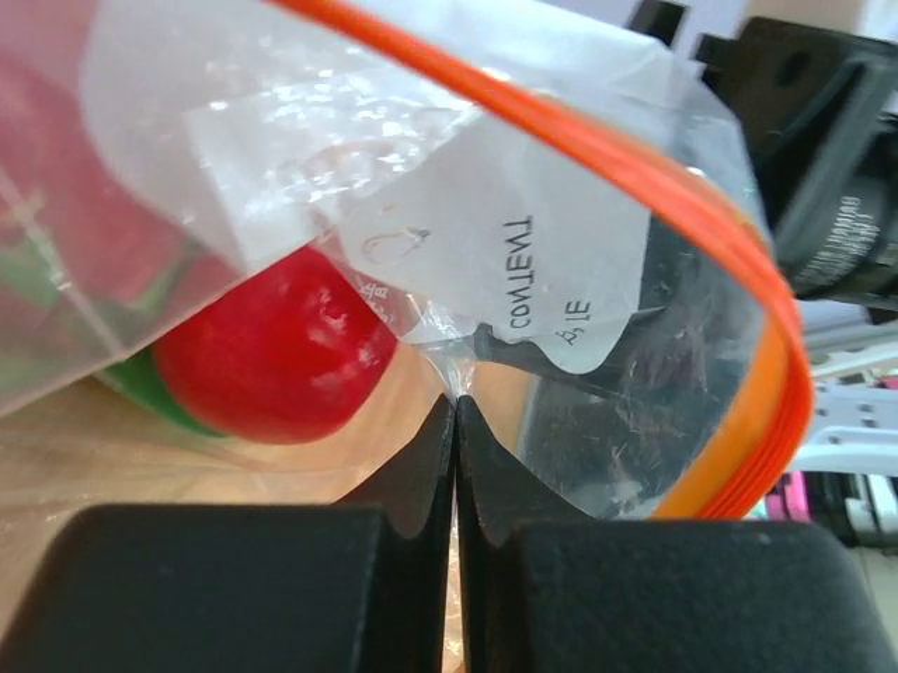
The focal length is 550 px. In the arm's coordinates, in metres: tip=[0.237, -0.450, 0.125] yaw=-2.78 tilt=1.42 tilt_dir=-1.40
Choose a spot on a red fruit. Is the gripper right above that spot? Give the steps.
Red fruit: at (275, 363)
Going straight down, the gripper lands at: (222, 473)
Gap right in the image ≈ -0.032 m (measured parallel to the ground, though from here the point appears right of the landing spot)
Gap up in the image ≈ 0.015 m
Image right, in the arm's axes = (cos(yaw), sin(yaw)) = (cos(-2.78), sin(-2.78)) = (-0.935, -0.354)
Image up, in the arm's axes = (-sin(yaw), cos(yaw)) = (0.354, -0.935)
Move = gap right × image right + gap up × image up = -0.032 × (-0.935, -0.354) + 0.015 × (0.354, -0.935) = (0.035, -0.003) m
Goal = tip + move = (0.237, -0.450) + (0.035, -0.003) = (0.272, -0.453) m
Distance to move = √(0.035² + (-0.003)²) = 0.035 m
Lined up (within 0.02 m)? 0.035 ≥ 0.02, so no
